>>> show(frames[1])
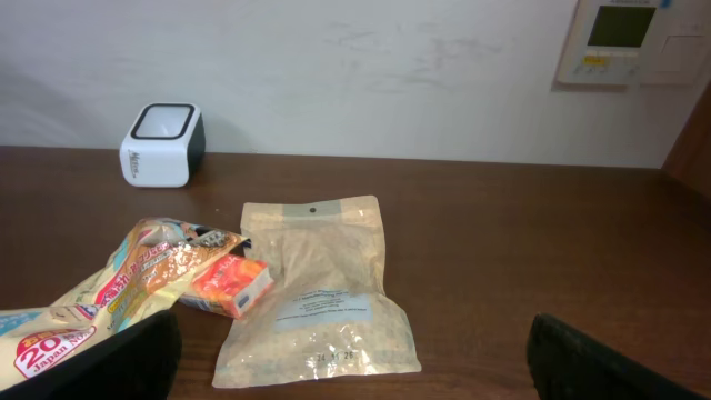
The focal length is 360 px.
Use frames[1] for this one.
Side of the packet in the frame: left.
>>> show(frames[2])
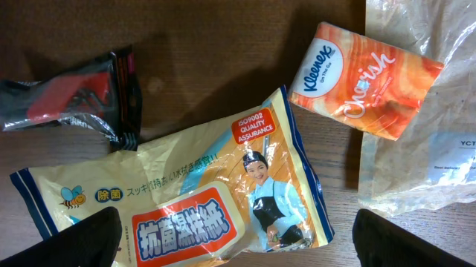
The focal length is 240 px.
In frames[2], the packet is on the right.
